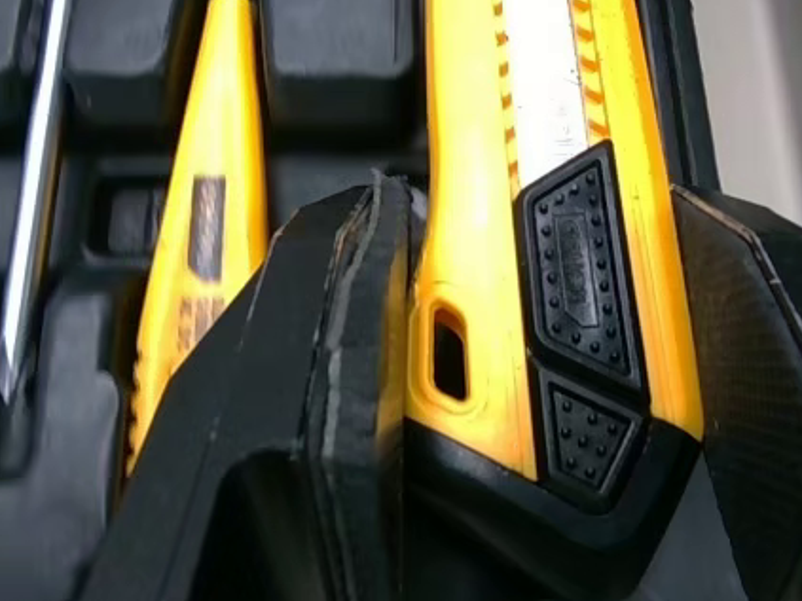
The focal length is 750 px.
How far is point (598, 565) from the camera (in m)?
0.08
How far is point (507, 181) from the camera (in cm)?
9.6
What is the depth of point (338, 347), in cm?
6.4
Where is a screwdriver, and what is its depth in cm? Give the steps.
Pixel: (211, 247)
Opposite edges: (169, 189), (266, 209)
Span in pixels = sqrt((266 - 169)^2 + (209 - 189)^2) = 99 px
Actual span ≈ 1.2 cm
Depth = focal length * actual span / span in pixels = 750 * 1.2 / 99 = 9.1 cm
